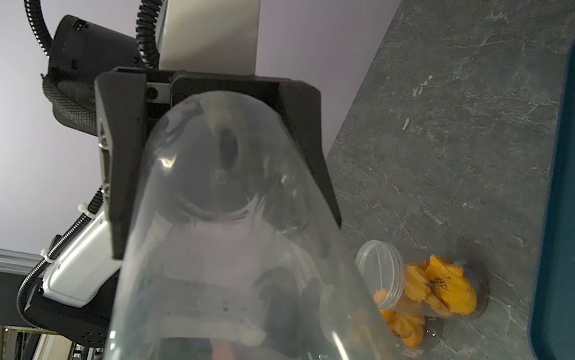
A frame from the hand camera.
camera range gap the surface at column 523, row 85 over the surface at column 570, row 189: 61 mm
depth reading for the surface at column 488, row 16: 464 mm
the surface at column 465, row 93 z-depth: 471 mm
